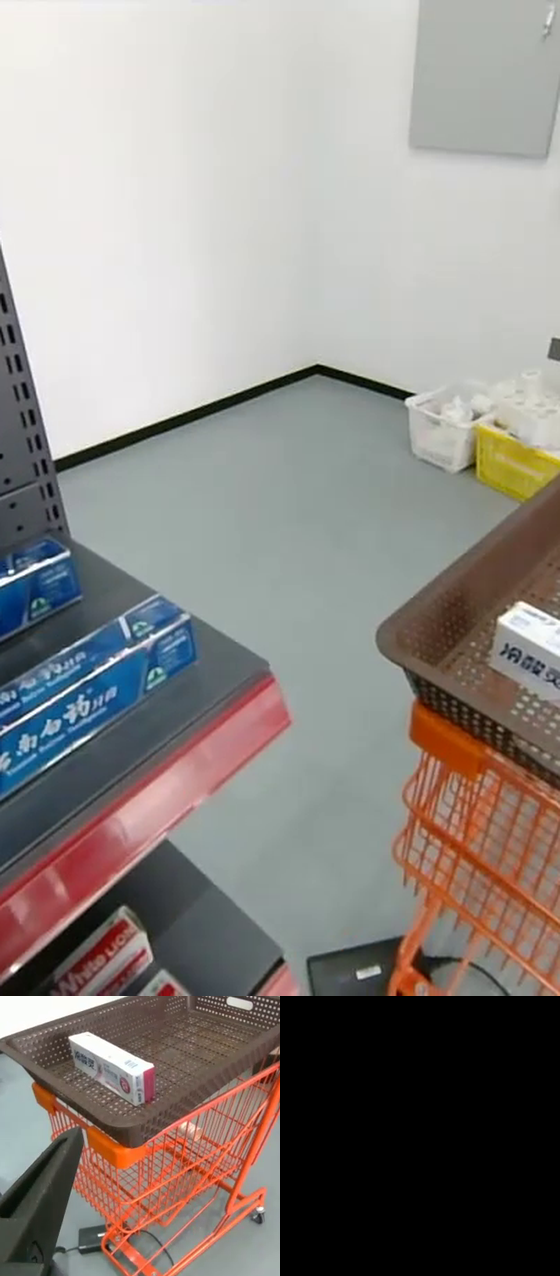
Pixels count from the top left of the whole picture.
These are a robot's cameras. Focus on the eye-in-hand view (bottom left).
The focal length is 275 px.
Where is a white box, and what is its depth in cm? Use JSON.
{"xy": [111, 1066], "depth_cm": 40.9}
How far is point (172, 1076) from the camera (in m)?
0.490
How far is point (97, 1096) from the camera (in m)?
0.442
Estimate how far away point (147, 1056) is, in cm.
53.9
